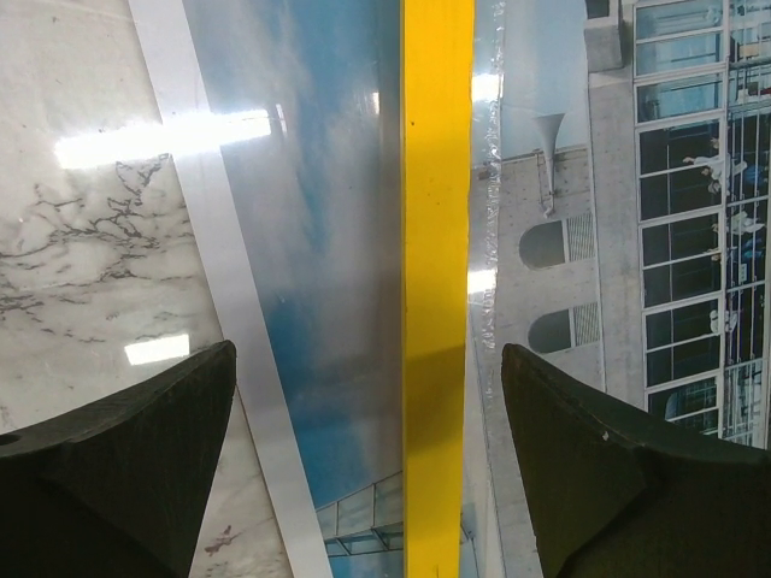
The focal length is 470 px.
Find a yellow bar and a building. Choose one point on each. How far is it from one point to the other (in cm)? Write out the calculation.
Yellow bar: at (437, 27), depth ≈ 13.3 cm
Building: at (633, 283), depth ≈ 18.6 cm
Gap in the image plane ≈ 11.0 cm
Depth gap = 18.6 - 13.3 = 5.3 cm
Straight-line distance = √(gap in the image plane² + depth gap²) = √(11.0² + 5.3²) = 12.2 cm
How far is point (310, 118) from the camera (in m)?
0.15
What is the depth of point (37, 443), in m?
0.07
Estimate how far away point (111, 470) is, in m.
0.08
